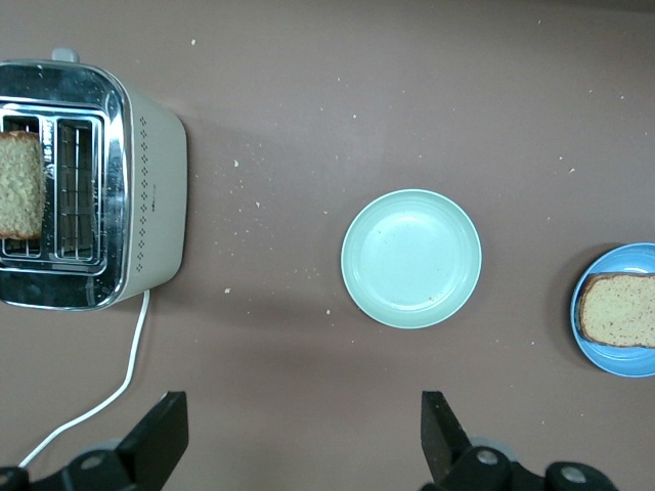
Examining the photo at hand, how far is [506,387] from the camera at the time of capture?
1.965 feet

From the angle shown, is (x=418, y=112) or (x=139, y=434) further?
(x=418, y=112)

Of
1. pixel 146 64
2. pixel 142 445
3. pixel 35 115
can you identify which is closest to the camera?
pixel 142 445

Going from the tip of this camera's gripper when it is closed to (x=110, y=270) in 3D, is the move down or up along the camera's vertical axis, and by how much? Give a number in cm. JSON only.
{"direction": "up", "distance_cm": 4.1}

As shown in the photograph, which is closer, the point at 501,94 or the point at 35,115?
the point at 35,115

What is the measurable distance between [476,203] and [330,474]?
46.8 centimetres

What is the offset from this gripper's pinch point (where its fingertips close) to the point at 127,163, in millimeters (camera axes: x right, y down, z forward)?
(-191, -148, 225)

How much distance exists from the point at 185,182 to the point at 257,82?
0.173 metres

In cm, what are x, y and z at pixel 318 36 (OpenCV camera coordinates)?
(-1.7, -29.7, 54.9)

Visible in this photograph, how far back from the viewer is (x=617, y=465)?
61.2 cm

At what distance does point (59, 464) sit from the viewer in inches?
23.95

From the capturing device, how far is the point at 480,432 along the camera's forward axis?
1.987ft

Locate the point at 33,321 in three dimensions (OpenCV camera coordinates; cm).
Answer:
(-44.4, 10.7, 58.5)

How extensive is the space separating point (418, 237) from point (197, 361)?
14.78 inches

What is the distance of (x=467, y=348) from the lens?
59.3cm

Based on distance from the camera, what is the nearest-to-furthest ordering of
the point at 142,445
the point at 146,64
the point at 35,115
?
the point at 142,445 → the point at 35,115 → the point at 146,64

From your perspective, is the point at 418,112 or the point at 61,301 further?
the point at 418,112

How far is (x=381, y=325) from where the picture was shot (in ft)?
1.930

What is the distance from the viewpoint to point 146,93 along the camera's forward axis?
0.554 metres

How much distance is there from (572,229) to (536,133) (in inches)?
5.90

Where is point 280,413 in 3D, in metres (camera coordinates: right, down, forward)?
(-0.076, 0.250, 0.601)

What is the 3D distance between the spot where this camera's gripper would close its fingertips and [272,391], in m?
0.466

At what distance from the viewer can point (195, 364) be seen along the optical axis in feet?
1.945

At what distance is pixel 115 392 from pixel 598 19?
882 mm

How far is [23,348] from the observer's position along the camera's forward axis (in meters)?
0.589

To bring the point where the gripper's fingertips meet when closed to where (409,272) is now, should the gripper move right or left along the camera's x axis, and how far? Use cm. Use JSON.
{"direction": "right", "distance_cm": 12.5}

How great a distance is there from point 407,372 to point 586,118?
45.1 cm
